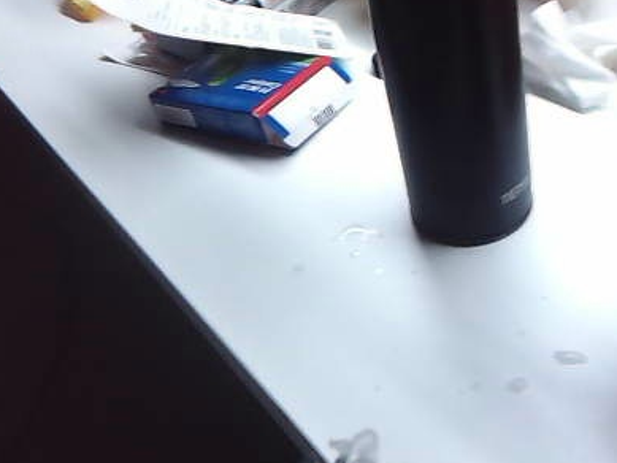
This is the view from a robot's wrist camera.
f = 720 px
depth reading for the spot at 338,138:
45 centimetres
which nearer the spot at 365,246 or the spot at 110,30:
the spot at 365,246
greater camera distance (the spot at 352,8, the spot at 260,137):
the spot at 352,8
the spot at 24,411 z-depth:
139 centimetres
